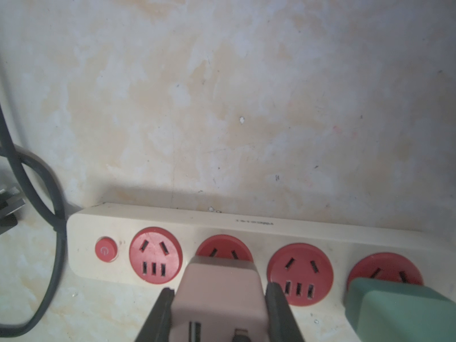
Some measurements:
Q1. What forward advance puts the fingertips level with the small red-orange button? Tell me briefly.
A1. Estimated 23 mm.

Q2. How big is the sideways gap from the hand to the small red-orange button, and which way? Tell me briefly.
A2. Approximately 57 mm to the left.

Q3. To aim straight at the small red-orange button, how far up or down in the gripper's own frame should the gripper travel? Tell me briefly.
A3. Just 2 mm up.

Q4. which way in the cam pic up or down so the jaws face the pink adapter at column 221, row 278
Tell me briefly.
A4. Shift up.

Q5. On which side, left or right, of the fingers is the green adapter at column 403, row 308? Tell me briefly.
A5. right

